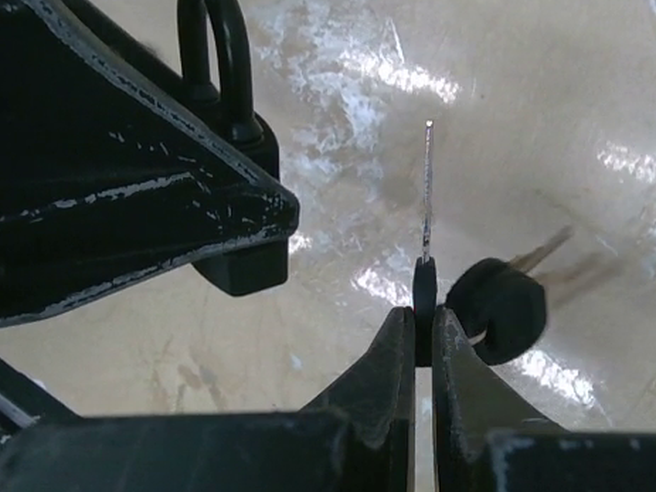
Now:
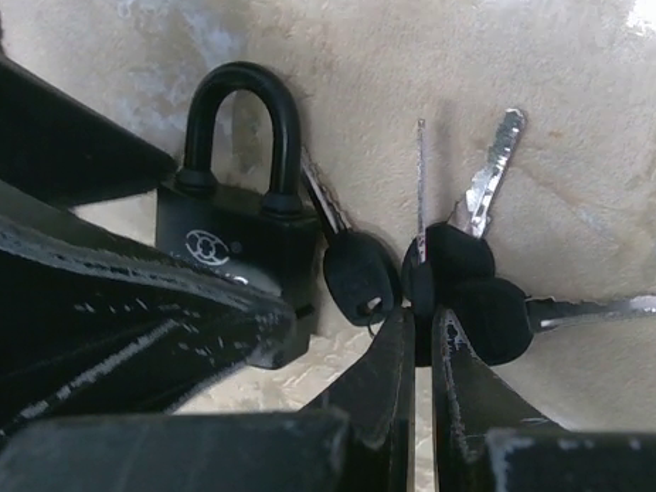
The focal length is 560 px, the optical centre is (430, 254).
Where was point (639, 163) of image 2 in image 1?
[635, 210]
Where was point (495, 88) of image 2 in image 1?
[550, 160]
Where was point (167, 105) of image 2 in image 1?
[316, 152]
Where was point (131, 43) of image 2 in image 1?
[297, 110]
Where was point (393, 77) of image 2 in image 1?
[485, 148]
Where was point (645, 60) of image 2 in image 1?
[641, 151]
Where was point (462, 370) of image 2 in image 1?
on the gripper
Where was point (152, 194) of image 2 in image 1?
hidden
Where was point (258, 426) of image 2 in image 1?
on the gripper
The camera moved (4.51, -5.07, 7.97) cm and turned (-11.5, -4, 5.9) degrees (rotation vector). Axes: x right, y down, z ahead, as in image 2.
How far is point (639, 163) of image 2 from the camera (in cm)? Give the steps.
Match in image 1: (635, 210)
Lens distortion: small
Corrected for the turn = (635, 210) rotated by (11.5, 4, -5.9) degrees = (678, 66)
Parallax in y = 66 − 163 = -97 px
Pixels from centre = 66 − 254 = -188 px
Depth = (focal length × move down − pixels from centre × move ahead) ÷ parallax = (560 × (-5.07) − (-188) × 7.97) ÷ (-97) = (-2839.2 − (-1498.36)) ÷ (-97) = -1340.84 ÷ (-97) = 13.8 cm
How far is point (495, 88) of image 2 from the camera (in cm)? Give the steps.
Match in image 1: (550, 160)
Lens distortion: small
Corrected for the turn = (550, 160) rotated by (11.5, 4, -5.9) degrees = (583, 21)
Parallax in x = 583 − 495 = 88 px
Pixels from centre = 583 − 430 = 153 px
Depth = (focal length × move right − pixels from centre × move ahead) ÷ parallax = (560 × 4.51 − 153 × 7.97) ÷ 88 = (2525.6 − 1219.41) ÷ 88 = 1306.19 ÷ 88 = 14.8 cm
